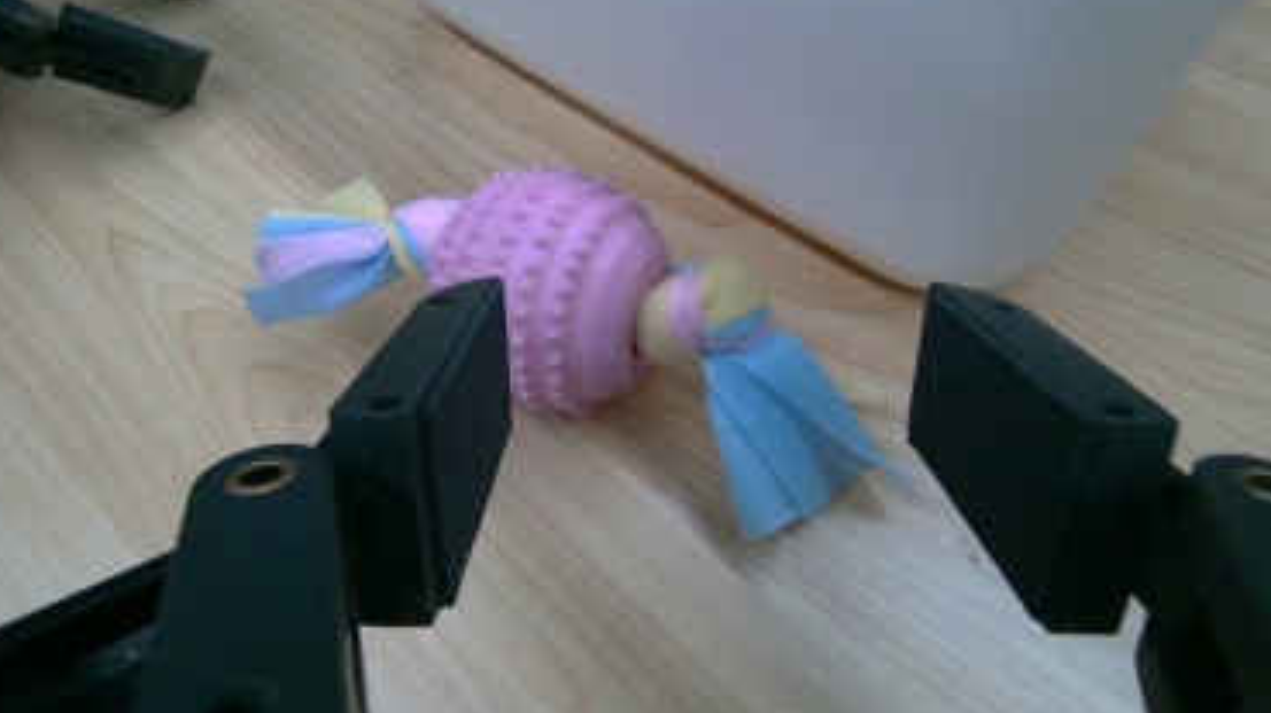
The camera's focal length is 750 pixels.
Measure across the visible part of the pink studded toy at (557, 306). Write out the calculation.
True span ≈ 14.4 cm
Opposite edges: (324, 203), (872, 446)
Span in pixels = √((872 - 324)² + (446 - 203)²) = 599 px
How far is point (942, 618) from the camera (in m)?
0.162
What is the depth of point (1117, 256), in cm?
21.4
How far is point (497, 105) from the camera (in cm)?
25.6
